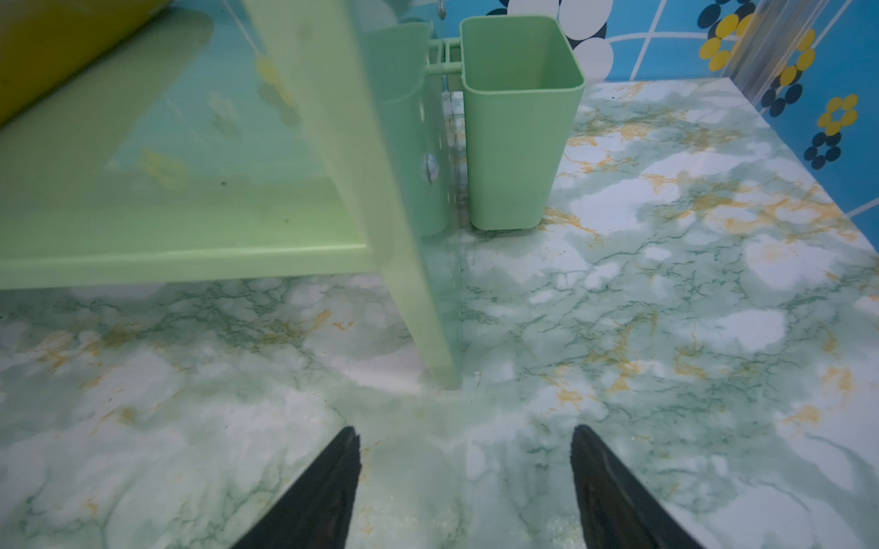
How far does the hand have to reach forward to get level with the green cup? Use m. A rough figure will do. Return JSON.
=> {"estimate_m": 0.11}
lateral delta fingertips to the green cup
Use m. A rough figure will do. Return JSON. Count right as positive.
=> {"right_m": 0.03}
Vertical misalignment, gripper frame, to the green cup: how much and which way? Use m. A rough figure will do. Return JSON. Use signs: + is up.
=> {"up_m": 0.08}
